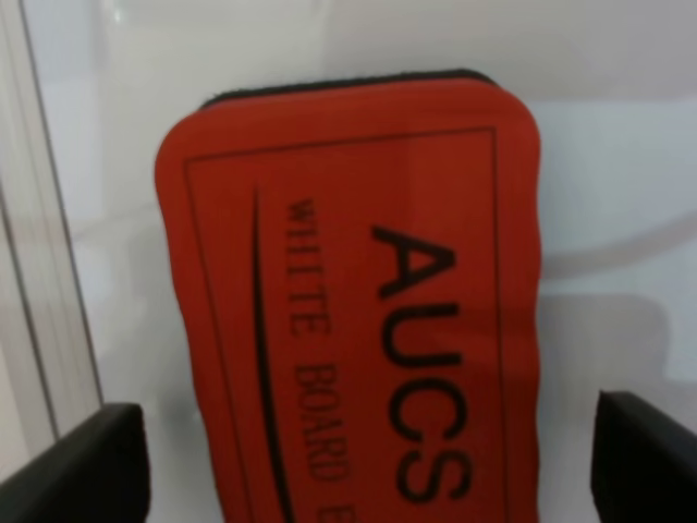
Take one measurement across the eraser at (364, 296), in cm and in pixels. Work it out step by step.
Real size ≈ 5.8 cm
Edge pixels: (176, 296), (537, 296)
Size in the image = 537 - 176 = 361 px
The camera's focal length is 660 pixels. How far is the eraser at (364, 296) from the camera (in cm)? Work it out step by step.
Distance from the camera = focal length · real size / size in the image = 660 · 5.8 / 361 = 10.6 cm
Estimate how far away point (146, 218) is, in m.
0.126
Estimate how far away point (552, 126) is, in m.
0.117
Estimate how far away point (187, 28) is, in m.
0.113
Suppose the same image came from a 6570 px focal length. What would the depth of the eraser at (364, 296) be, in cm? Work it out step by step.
Distance from the camera = focal length · real size / size in the image = 6570 · 5.8 / 361 = 105.6 cm
